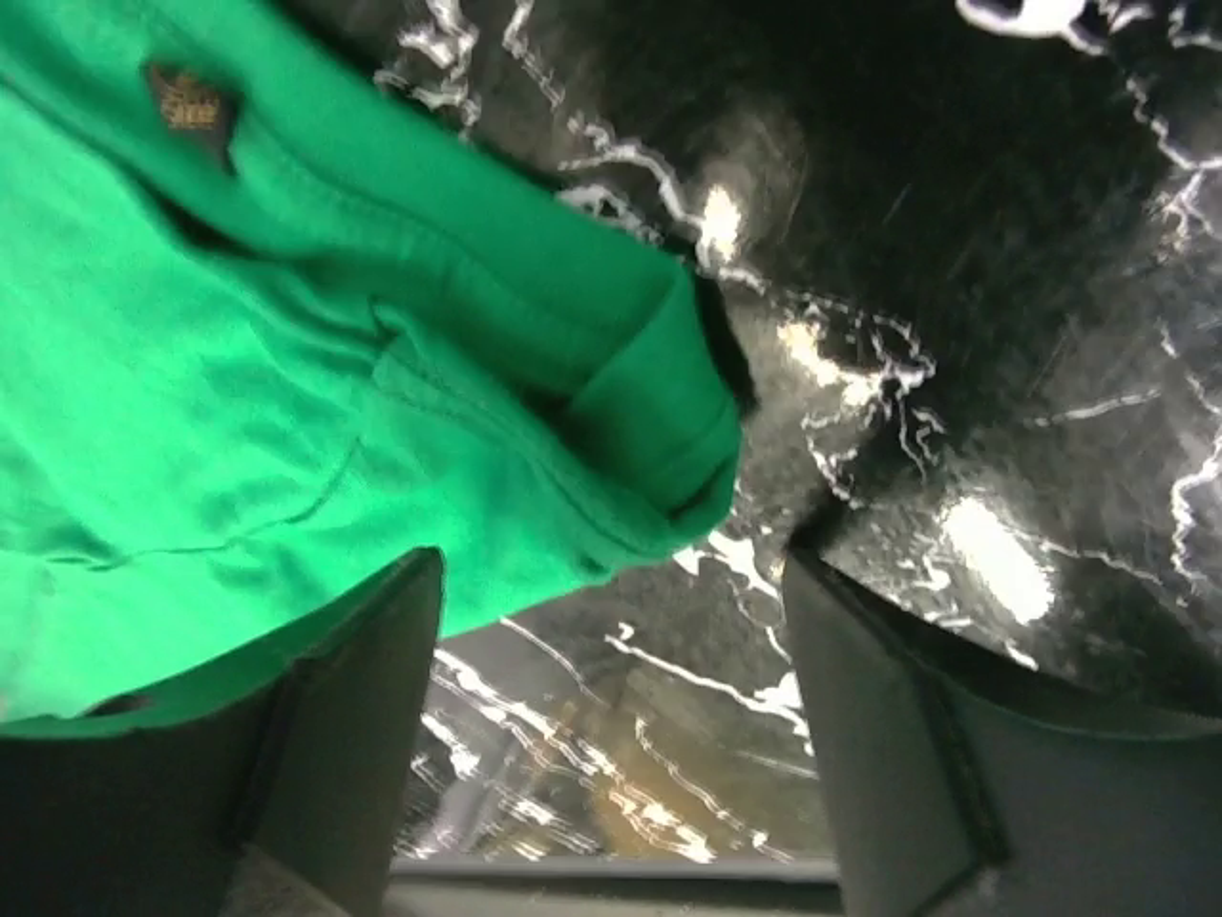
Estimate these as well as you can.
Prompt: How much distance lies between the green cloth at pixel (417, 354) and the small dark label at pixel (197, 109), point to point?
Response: Around 4.8 centimetres, point to point.

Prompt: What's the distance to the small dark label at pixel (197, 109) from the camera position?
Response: Close to 11.2 centimetres.

